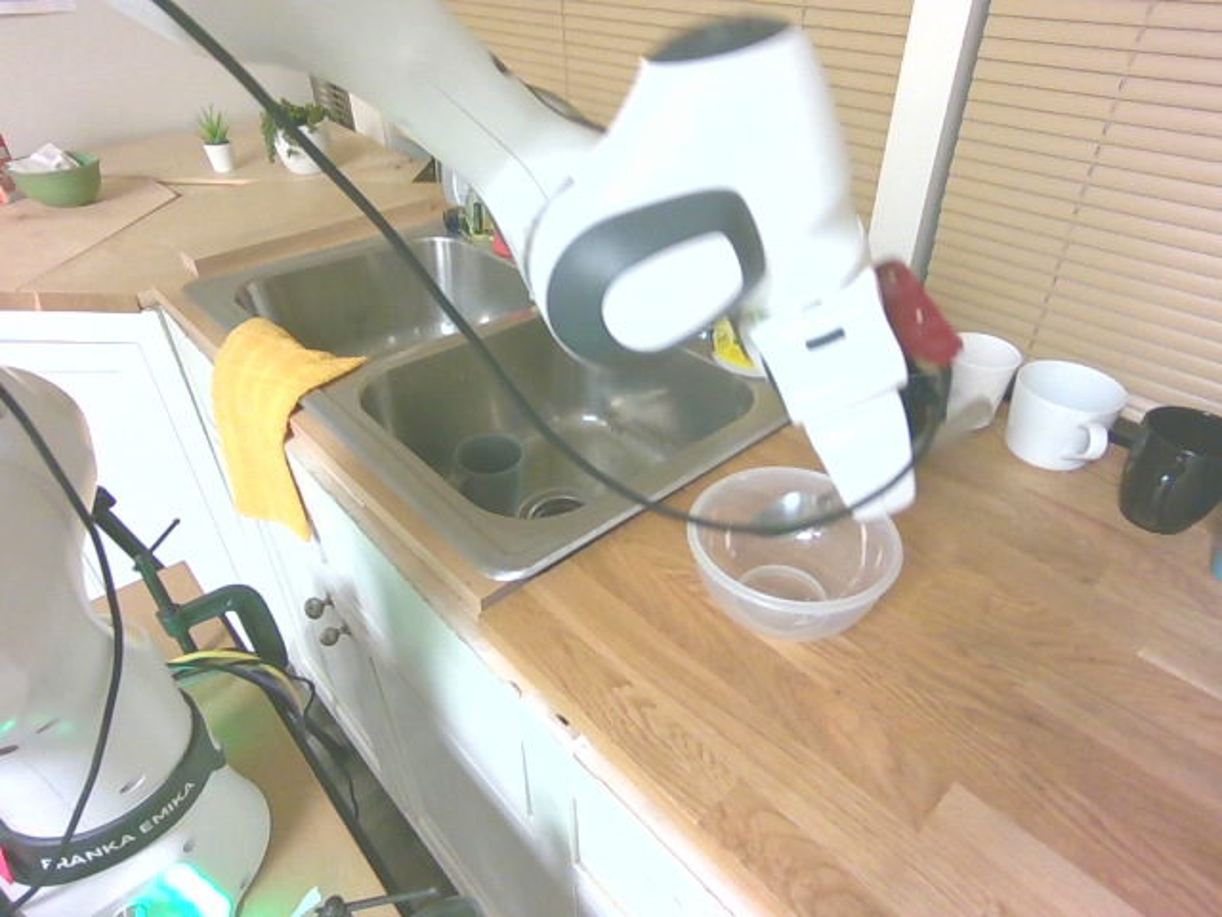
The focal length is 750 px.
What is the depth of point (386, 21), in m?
0.336
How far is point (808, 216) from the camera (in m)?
0.365
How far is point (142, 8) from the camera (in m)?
0.257
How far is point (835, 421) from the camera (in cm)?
40.1
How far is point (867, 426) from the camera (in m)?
0.396
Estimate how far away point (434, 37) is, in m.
0.366
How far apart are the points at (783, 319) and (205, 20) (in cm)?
28.7
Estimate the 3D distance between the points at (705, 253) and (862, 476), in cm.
15.5
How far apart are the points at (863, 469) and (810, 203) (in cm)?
14.3
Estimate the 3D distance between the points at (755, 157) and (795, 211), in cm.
3.5
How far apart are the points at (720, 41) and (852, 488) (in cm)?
23.5
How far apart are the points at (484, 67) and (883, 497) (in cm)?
31.6
